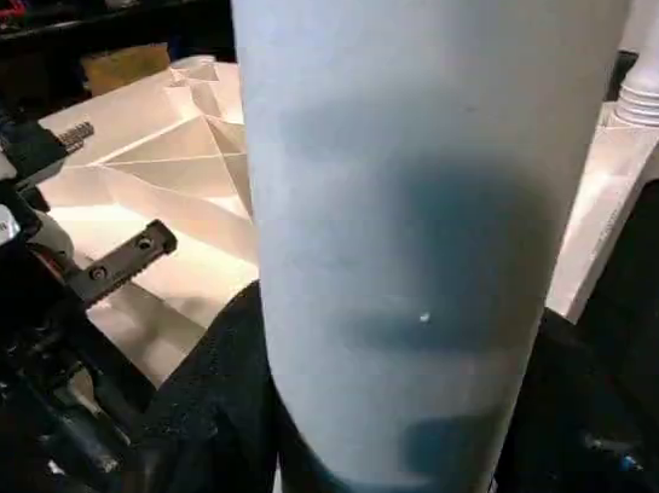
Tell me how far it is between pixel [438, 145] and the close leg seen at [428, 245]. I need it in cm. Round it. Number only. 1
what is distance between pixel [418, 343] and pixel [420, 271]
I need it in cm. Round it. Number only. 1
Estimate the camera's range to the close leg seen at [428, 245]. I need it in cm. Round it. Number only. 5
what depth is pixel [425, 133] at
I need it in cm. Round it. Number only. 5
